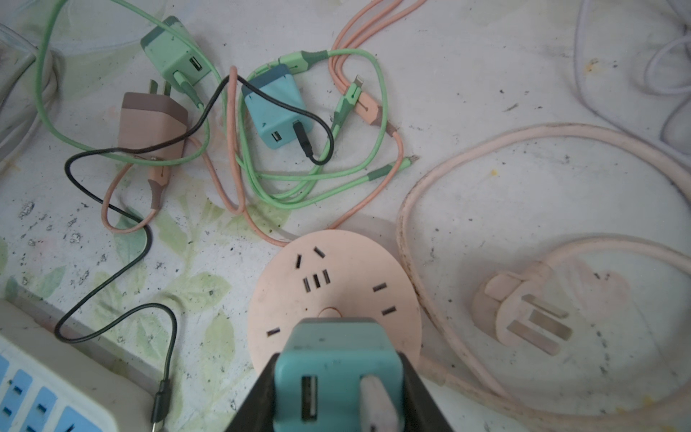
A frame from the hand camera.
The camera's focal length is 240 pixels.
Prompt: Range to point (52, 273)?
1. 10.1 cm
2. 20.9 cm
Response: 2

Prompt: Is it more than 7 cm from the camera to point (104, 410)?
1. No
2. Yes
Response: 2

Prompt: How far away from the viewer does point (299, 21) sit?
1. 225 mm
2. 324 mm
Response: 1

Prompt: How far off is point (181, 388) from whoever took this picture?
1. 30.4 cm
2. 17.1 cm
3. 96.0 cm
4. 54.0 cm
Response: 2

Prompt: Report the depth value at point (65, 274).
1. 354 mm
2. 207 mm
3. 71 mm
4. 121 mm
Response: 2

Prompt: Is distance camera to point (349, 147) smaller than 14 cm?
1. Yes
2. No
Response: 2

